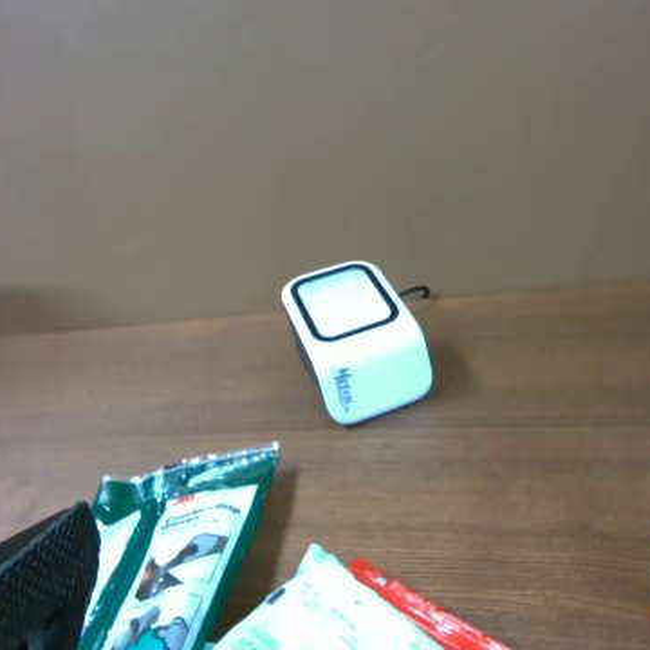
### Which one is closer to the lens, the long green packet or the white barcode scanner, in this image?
long green packet

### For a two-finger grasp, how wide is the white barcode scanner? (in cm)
9

